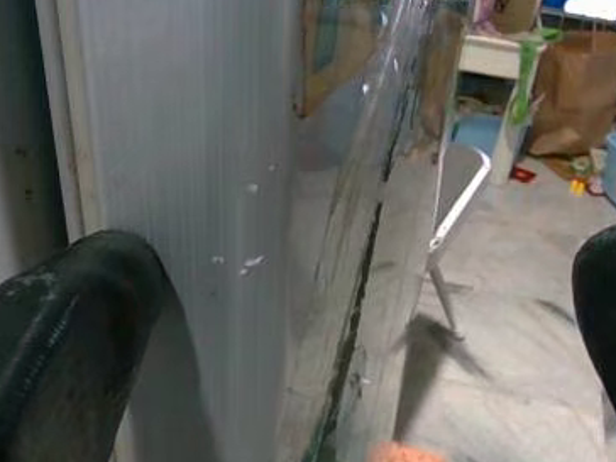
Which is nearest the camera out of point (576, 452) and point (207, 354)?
point (207, 354)

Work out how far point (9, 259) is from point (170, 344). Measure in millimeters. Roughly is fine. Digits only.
27

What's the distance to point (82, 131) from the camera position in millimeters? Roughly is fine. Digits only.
92

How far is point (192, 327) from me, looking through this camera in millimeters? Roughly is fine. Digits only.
100

